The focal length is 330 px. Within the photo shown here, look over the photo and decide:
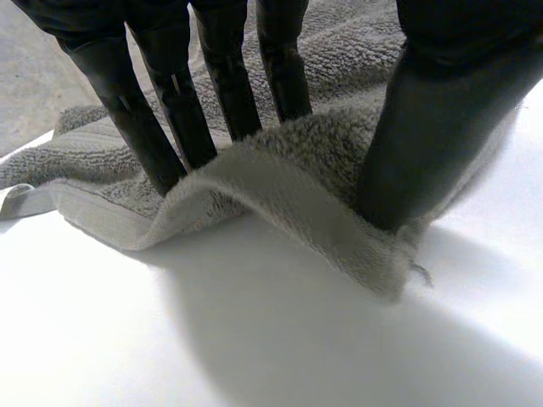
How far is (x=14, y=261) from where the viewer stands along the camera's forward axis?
178mm

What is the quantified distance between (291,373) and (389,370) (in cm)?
3.1

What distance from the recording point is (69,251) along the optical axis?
0.174m

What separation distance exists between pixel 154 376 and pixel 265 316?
4.4 centimetres

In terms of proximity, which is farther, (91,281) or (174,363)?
(91,281)

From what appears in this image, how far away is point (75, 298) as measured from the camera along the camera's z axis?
0.150 metres

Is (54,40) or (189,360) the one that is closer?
(189,360)

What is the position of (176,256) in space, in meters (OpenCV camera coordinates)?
(-0.045, 0.023, 0.155)

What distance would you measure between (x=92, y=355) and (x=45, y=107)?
55.1 cm

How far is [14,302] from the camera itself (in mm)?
156

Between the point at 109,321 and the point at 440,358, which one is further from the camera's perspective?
the point at 109,321

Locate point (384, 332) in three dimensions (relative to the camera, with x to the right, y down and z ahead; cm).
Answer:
(3.8, 4.2, 11.1)

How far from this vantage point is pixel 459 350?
0.336 feet

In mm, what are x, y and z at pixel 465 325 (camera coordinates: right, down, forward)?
(63, 39, 107)

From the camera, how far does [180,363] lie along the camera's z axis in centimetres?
11.8

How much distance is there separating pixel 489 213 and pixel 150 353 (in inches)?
5.70

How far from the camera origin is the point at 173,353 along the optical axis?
0.121 m

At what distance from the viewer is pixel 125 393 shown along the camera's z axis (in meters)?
0.114

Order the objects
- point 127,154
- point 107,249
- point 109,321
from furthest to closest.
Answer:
point 127,154 > point 107,249 > point 109,321

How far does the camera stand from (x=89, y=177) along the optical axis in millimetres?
213

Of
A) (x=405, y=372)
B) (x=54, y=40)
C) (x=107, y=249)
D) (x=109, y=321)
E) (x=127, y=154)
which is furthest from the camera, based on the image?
(x=54, y=40)

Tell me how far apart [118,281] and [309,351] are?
9.4cm

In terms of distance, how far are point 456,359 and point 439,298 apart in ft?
0.067
